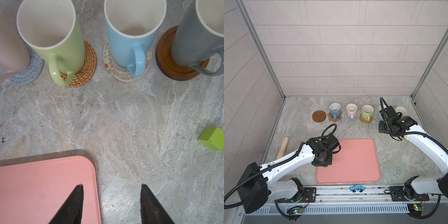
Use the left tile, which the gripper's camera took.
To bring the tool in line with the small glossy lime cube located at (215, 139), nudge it right.
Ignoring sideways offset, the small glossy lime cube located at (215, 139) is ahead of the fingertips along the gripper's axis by 5.1 inches.
